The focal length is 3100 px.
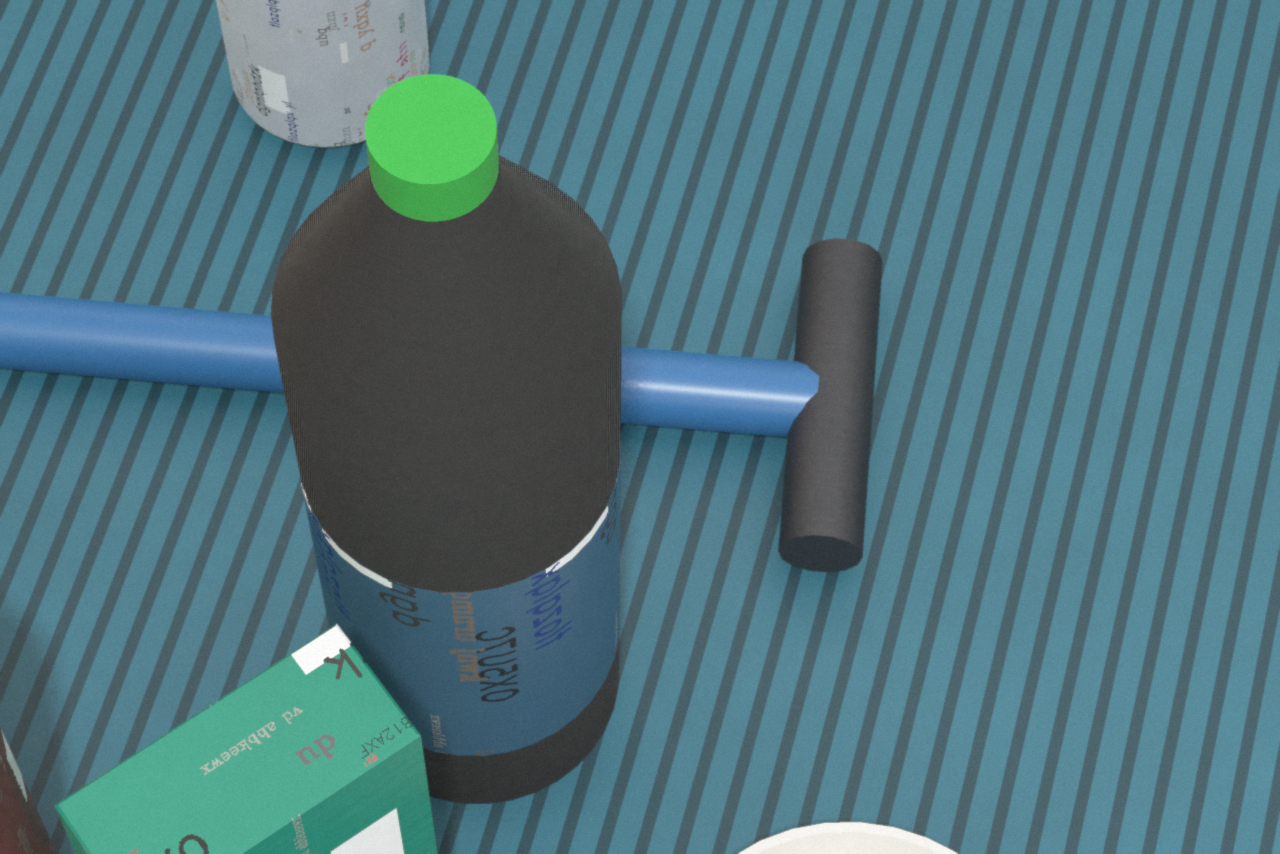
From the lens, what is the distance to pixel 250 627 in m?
0.99

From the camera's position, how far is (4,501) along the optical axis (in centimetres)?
100.9

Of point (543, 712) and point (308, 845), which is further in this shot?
point (543, 712)

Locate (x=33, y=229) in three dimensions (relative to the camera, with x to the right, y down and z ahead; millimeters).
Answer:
(-207, -67, 1058)

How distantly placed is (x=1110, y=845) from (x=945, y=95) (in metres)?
0.28

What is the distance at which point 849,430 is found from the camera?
1.00 metres

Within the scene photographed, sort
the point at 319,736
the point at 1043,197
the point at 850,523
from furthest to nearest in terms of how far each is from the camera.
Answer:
the point at 1043,197 → the point at 850,523 → the point at 319,736

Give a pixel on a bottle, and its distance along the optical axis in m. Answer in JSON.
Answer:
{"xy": [462, 440], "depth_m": 0.754}

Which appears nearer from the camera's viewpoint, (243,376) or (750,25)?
(243,376)

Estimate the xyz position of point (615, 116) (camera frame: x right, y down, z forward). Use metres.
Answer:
(-0.009, -0.108, 1.082)

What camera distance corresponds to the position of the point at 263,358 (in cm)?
100.8

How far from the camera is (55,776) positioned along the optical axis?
0.96 meters

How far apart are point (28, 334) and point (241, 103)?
12.0 cm

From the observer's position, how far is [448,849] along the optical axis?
954 mm

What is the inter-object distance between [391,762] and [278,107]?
1.092ft

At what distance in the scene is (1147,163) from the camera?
42.30 inches

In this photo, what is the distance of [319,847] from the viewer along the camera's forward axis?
31.55 inches

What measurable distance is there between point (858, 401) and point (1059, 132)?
14.4 centimetres
